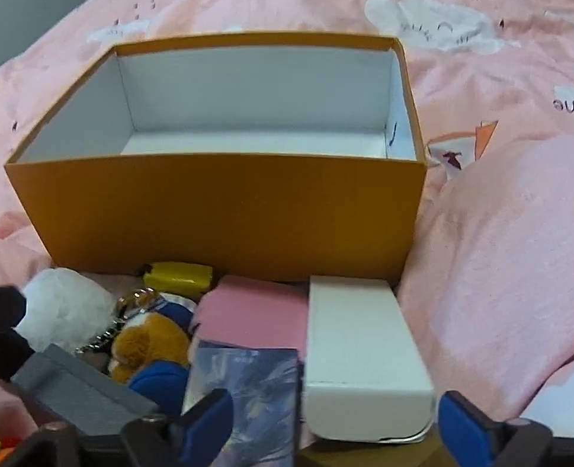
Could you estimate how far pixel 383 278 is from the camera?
31.7 cm

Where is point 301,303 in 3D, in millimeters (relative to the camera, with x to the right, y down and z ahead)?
(10, 49, 307)

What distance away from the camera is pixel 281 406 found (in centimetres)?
19.9

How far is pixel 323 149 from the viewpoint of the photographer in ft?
1.46

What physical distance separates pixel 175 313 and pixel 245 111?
0.26m

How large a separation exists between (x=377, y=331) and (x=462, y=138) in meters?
0.25

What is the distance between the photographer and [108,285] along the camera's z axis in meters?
0.34

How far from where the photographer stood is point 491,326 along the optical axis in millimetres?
208

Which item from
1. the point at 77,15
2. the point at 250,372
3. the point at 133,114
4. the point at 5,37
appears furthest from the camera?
the point at 5,37

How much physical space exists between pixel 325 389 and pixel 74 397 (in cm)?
11.7

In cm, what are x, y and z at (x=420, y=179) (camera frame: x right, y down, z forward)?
(7.8, -3.3, 25.3)

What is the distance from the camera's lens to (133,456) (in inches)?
3.01

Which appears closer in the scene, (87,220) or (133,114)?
(87,220)

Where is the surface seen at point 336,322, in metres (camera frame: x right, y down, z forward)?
(0.027, 0.049, 0.243)

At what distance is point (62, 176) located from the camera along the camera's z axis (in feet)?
0.90

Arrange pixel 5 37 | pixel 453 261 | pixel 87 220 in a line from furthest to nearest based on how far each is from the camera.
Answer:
pixel 5 37 → pixel 87 220 → pixel 453 261

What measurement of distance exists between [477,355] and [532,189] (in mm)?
112

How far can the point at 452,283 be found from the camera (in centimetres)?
24.7

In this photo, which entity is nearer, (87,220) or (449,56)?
(87,220)

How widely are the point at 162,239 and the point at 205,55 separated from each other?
215 millimetres

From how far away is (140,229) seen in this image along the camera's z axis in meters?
0.31

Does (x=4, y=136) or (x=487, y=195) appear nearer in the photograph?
(x=487, y=195)

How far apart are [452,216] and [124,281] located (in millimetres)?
254
